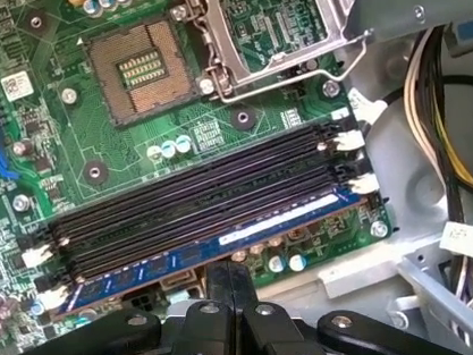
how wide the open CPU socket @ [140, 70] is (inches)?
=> 1.6 inches.
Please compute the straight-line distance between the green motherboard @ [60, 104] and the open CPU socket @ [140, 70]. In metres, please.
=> 0.041 metres.
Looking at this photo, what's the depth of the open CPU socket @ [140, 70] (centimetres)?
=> 21.0 centimetres.
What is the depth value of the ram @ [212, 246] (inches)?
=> 7.6 inches.
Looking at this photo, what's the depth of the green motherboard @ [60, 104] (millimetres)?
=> 213 millimetres.
